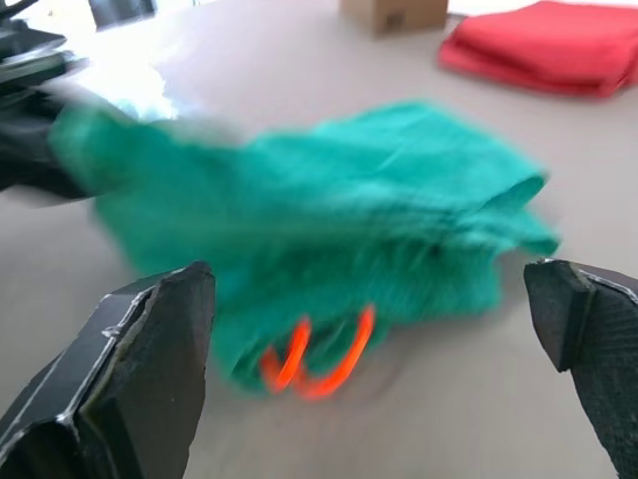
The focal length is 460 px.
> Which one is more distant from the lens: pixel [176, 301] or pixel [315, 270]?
Pixel [315, 270], it's more distant.
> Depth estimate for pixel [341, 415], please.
187mm or so.
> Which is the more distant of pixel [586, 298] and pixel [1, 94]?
Pixel [1, 94] is the more distant one.
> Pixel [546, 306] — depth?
Around 92mm.
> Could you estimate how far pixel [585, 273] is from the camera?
Its depth is about 82mm.
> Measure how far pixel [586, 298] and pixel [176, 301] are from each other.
Looks like 72mm.
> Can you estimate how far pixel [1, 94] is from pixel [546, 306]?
Roughly 209mm in a straight line.
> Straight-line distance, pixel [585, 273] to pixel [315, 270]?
Somewhere around 113mm.
